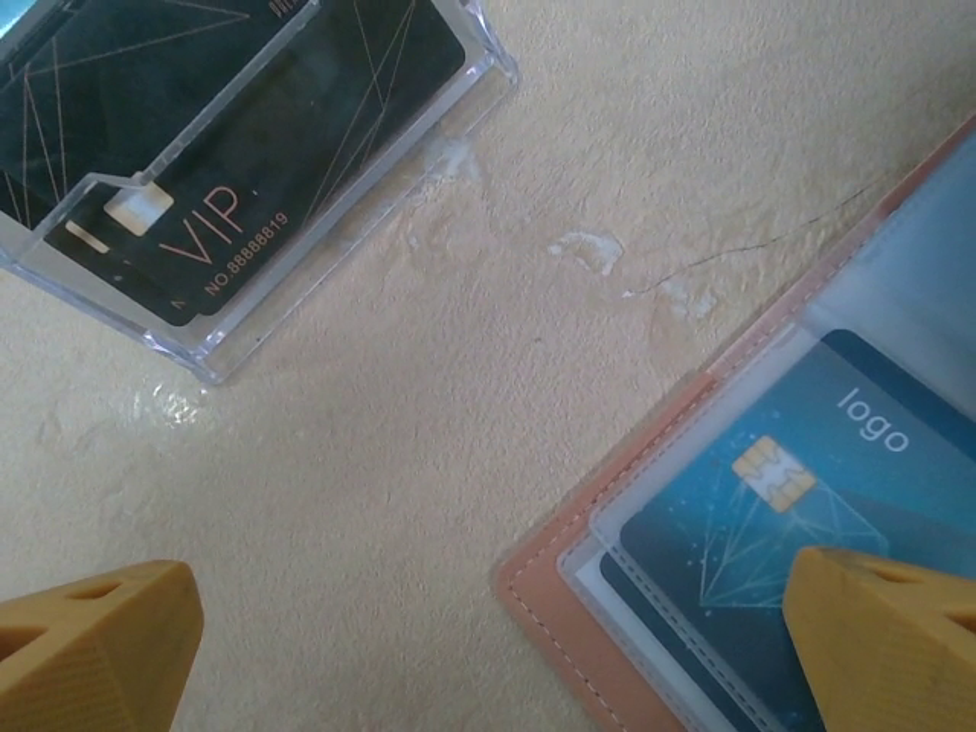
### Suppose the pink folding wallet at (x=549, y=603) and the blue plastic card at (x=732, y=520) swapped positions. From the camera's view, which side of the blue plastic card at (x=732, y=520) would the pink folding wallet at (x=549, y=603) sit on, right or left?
right

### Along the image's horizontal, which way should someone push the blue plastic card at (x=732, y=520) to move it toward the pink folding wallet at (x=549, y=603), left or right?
left

